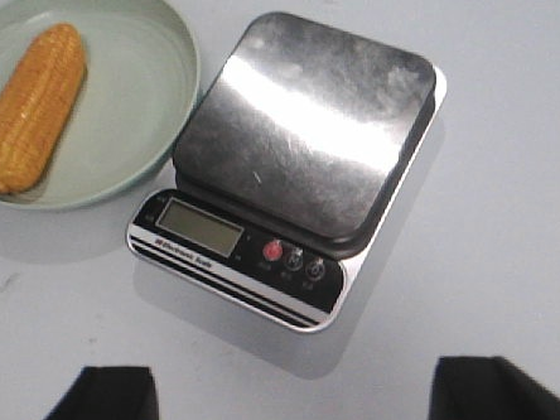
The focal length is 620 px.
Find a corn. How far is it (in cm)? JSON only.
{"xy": [18, 135], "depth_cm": 41.4}
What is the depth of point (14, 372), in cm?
39.0
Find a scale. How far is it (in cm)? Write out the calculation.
Pixel: (295, 151)
Opposite edges: (221, 294), (348, 33)
Size in the image = sqrt((348 - 221)^2 + (294 - 33)^2) = 290 px
Real size ≈ 19.6 cm
Depth = focal length * real size / size in the image = 620 * 19.6 / 290 = 41.9 cm
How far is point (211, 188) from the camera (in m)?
0.39
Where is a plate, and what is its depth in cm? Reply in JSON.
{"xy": [138, 95], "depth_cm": 46.2}
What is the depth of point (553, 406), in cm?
9.2
